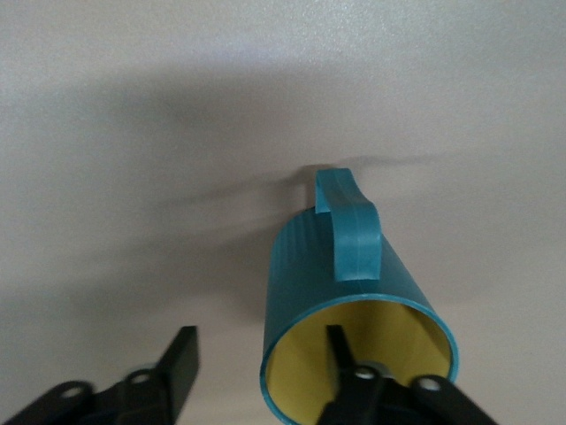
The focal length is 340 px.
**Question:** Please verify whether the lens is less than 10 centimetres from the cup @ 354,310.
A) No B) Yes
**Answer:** A) No

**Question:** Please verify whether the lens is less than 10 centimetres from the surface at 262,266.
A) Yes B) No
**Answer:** B) No

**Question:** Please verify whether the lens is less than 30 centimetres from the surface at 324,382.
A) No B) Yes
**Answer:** B) Yes

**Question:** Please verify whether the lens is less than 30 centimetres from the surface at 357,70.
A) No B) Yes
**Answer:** B) Yes

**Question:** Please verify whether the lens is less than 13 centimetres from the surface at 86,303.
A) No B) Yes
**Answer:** A) No

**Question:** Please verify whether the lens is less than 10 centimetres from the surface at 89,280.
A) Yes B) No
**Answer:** B) No

